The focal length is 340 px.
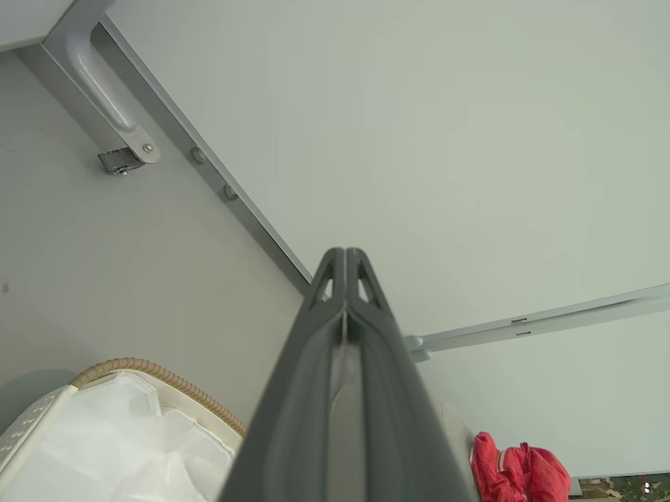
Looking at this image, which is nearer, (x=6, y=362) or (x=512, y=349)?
(x=6, y=362)

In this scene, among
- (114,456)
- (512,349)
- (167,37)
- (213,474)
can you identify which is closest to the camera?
(114,456)

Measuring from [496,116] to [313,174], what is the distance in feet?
1.075

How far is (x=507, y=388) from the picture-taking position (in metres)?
1.002

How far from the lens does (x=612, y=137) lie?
1.656 ft

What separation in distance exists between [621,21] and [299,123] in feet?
1.557

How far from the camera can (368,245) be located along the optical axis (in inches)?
28.91

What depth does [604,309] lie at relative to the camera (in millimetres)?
755

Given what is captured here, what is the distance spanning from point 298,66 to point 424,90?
0.202m

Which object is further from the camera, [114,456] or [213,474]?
[213,474]

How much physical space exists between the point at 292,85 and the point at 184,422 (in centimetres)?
51.5

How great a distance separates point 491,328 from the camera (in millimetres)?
851

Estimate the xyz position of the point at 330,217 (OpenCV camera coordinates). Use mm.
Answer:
(-7, -71, 706)

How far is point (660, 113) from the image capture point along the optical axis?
18.45 inches

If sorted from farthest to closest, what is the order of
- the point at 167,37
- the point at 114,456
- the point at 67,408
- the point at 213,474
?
the point at 167,37, the point at 213,474, the point at 114,456, the point at 67,408

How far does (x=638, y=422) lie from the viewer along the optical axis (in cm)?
101.6

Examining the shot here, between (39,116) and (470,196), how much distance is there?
70.8 centimetres

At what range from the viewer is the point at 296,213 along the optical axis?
712mm

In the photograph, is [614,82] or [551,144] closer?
[614,82]

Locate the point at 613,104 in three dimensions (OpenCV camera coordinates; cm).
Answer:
(41.1, -21.6, 47.5)

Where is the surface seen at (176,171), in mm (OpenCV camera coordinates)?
(-313, -158, 662)

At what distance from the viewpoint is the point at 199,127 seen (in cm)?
61.9

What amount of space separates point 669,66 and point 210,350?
82.7 cm
